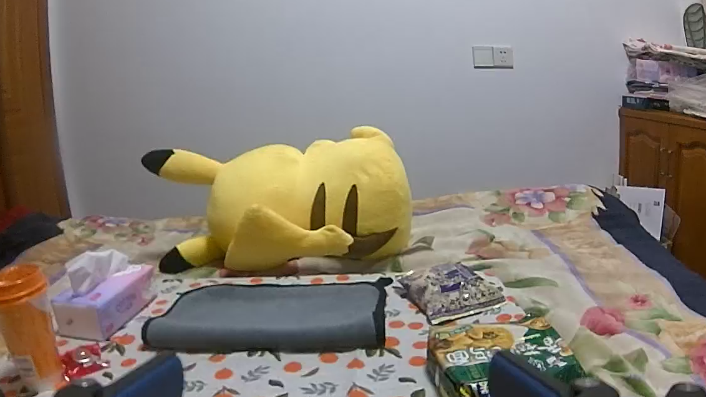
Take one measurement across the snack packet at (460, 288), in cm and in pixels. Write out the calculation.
Real span ≈ 12.0 cm
Endpoints: (411, 301), (491, 281)
Span in the image = √((491 - 411)² + (301 - 281)²) = 82 px
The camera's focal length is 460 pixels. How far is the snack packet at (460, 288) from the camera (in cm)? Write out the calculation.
Depth = focal length × real span / span in the image = 460 × 12.0 / 82 = 67.3 cm
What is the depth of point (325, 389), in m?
0.466
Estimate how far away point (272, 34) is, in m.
1.782
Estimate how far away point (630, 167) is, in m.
1.724
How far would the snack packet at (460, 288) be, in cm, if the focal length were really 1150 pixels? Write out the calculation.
Depth = focal length × real span / span in the image = 1150 × 12.0 / 82 = 168.3 cm
